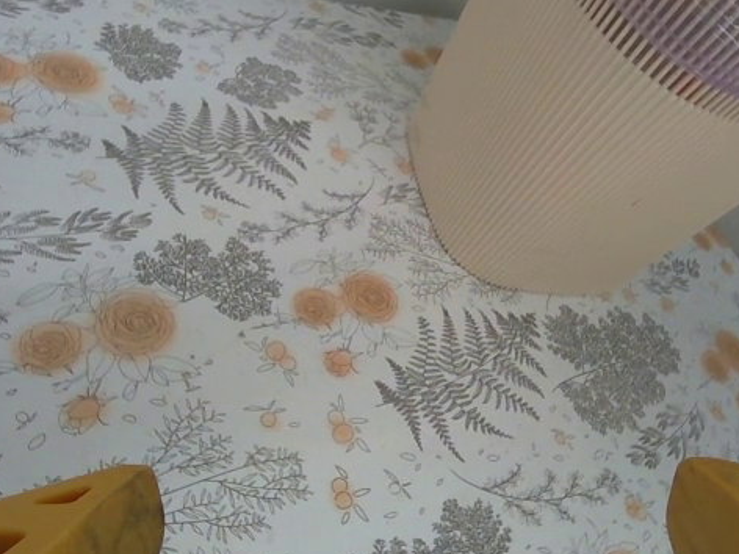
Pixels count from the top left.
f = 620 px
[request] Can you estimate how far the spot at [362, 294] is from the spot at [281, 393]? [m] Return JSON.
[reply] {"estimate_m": 0.094}
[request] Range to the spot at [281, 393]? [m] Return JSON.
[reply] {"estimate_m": 0.350}
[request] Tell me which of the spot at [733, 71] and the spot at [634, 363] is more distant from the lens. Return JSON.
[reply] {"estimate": "spot at [634, 363]"}
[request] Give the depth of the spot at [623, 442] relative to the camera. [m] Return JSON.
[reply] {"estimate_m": 0.433}
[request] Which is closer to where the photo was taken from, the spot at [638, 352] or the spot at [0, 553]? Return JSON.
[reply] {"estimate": "spot at [0, 553]"}
